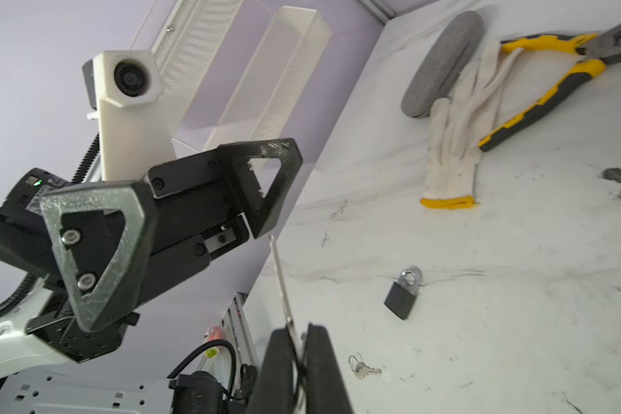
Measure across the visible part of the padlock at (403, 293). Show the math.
True size ≈ 5.5 cm
Edges: (394, 313), (415, 267)
Size in the image = √((415 − 394)² + (313 − 267)²) = 51 px
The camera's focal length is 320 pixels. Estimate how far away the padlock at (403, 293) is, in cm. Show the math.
Distance from the camera = focal length × true size / size in the image = 320 × 5.5 / 51 = 34.5 cm
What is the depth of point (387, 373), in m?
0.352
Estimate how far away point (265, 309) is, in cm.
63.2
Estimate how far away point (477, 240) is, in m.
0.334
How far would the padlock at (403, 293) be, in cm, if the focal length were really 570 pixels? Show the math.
Distance from the camera = focal length × true size / size in the image = 570 × 5.5 / 51 = 61.5 cm
